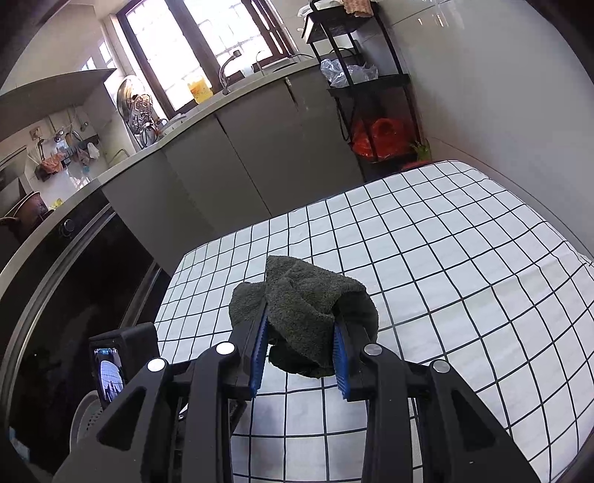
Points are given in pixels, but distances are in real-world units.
[request] How far is it from the spot at 484,182 over to the spot at 254,147?
[reply] 97.5 cm
[request] Is it more than 210 cm from the camera to the spot at 254,147? (yes/no)
[reply] no
[request] I want to know how far the spot at 306,132 is from the spot at 422,97.
[reply] 57.6 cm
